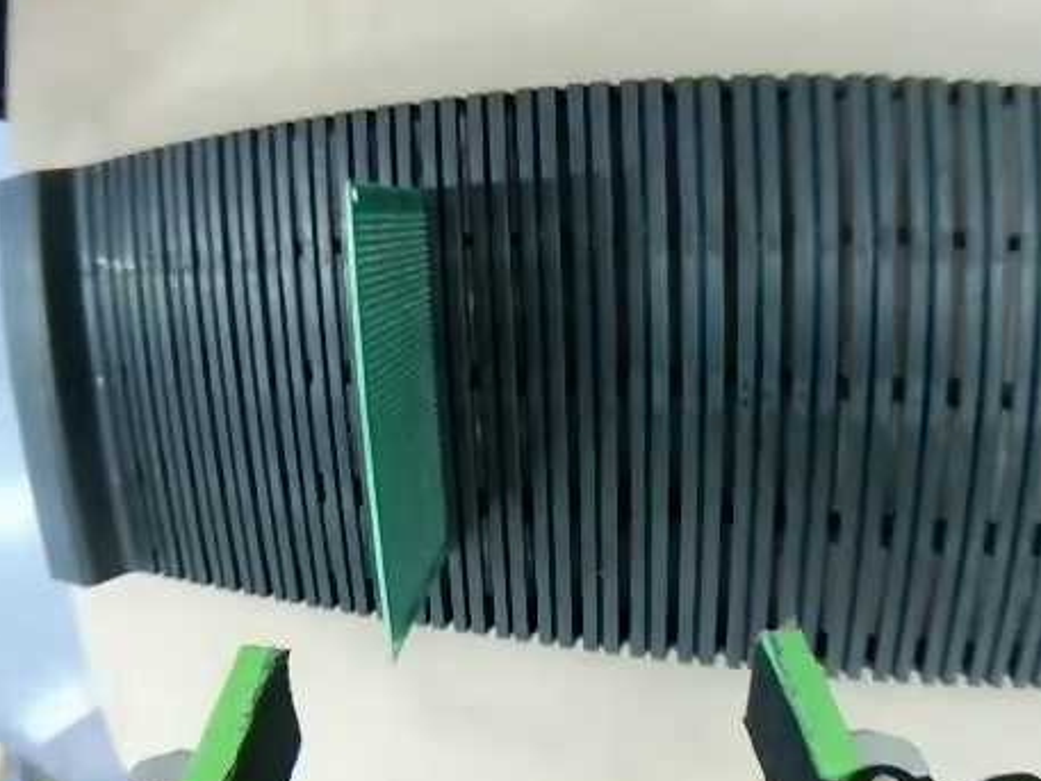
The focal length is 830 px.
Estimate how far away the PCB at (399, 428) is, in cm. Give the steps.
True span ≈ 12.0 cm
Opposite edges: (382, 187), (413, 623)
Apparent span = √((413 - 382)² + (623 - 187)²) = 437 px
Distance from the camera = focal length · true span / apparent span = 830 · 12.0 / 437 = 22.8 cm
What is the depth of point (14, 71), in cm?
32.7
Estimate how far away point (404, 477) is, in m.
0.226
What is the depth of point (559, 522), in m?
0.259
